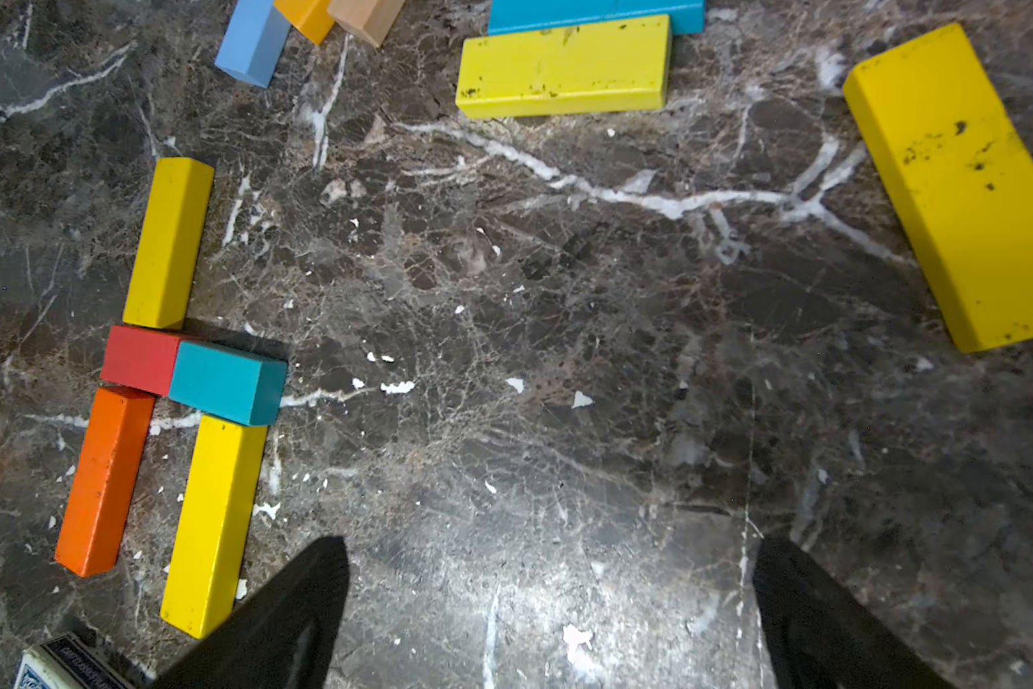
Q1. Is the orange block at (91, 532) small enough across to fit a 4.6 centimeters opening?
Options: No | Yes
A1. Yes

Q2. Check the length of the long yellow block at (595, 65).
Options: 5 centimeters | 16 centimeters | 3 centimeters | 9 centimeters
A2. 9 centimeters

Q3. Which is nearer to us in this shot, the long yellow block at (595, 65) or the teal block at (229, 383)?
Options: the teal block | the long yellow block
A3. the long yellow block

